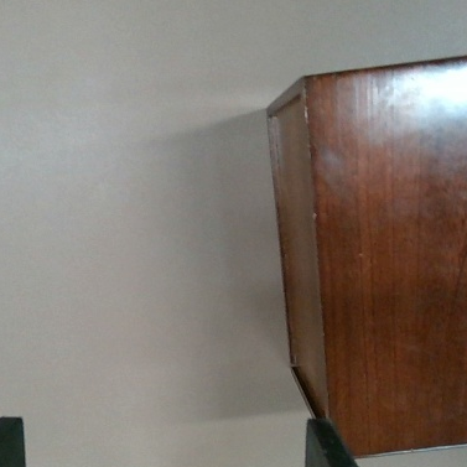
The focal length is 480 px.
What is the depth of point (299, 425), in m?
0.669
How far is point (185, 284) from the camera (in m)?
0.634
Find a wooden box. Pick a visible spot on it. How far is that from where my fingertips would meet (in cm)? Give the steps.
Where the fingertips would meet: at (164, 444), depth: about 16.4 cm
Wooden box: at (431, 180), depth: about 39.7 cm
Ahead = object depth - fingertip depth = 39.7 - 16.4 = 23.3 cm
Right of the fingertips: about 20.7 cm
Down from the fingertips: about -13.1 cm
Distance = sqrt(ahead^2 + right^2 + down^2) = sqrt(23.3^2 + 20.7^2 + (-13.1)^2) = 33.8 cm
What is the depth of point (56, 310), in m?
0.644
